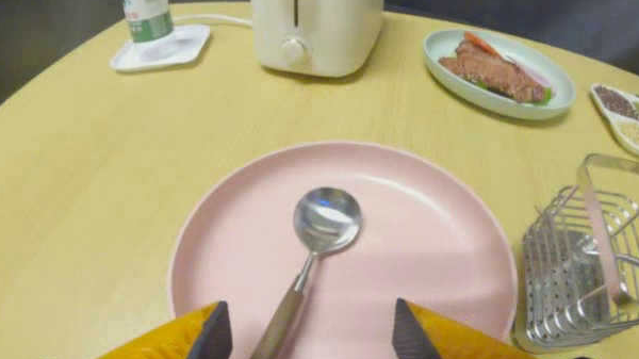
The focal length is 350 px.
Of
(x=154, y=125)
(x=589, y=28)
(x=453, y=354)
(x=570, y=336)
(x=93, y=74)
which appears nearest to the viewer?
(x=453, y=354)

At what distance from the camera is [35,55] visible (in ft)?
1.83

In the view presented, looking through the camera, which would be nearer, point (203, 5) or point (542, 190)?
point (542, 190)

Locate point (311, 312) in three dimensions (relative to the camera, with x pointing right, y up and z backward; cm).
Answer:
(-0.5, -9.2, -19.6)

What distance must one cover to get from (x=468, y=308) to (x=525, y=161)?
18.0cm

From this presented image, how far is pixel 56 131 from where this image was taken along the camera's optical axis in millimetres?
320

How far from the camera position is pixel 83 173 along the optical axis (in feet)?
0.91

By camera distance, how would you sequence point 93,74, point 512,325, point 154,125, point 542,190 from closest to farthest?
point 512,325, point 542,190, point 154,125, point 93,74

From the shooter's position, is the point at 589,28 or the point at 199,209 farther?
the point at 589,28

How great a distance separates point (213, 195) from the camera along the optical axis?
0.22 m

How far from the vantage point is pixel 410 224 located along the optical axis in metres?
0.24

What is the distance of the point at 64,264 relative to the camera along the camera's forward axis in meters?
0.21

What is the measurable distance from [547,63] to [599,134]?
140mm

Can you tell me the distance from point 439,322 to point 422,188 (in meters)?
0.14

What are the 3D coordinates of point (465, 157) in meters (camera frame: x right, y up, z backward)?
(0.131, 0.022, -0.292)

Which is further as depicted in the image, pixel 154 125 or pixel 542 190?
pixel 154 125

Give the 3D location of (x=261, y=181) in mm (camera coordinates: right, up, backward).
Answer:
(-42, -2, -248)

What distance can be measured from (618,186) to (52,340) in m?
0.52

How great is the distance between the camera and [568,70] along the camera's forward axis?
425mm

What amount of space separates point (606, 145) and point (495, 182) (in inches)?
7.68

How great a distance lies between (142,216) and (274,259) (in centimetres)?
11.6

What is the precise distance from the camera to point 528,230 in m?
0.20

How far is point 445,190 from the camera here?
0.778 ft
